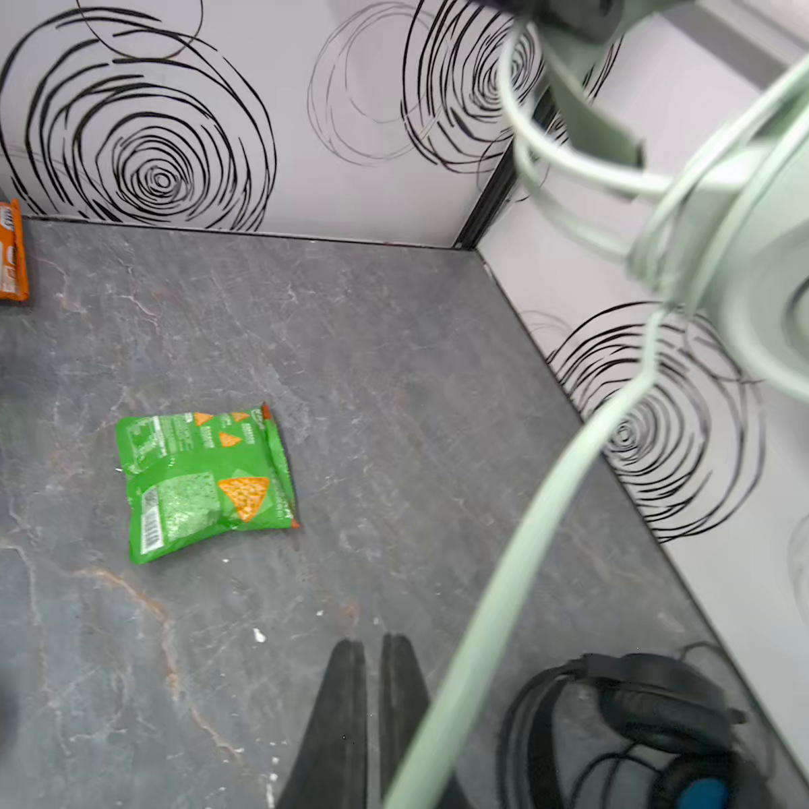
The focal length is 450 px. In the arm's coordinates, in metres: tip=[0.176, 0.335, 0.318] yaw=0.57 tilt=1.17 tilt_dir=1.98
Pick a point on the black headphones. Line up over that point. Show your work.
Black headphones: at (663, 706)
Spot straight below the gripper: (208, 752)
Gap right in the image: about 0.354 m
Gap up in the image: about 0.028 m
Image right, in the arm's axes = (cos(yaw), sin(yaw)) = (cos(0.57), sin(0.57)) = (0.842, 0.540)
Image up, in the arm's axes = (-sin(yaw), cos(yaw)) = (-0.540, 0.842)
Move = gap right * image right + gap up * image up = 0.354 * (0.842, 0.540) + 0.028 * (-0.540, 0.842) = (0.283, 0.215) m
Target = tip + move = (0.176, 0.335) + (0.283, 0.215) = (0.459, 0.550) m
Distance to move = sqrt(0.283^2 + 0.215^2) = 0.355 m
Lined up already (within 0.02 m)? 0.355 >= 0.02, so no
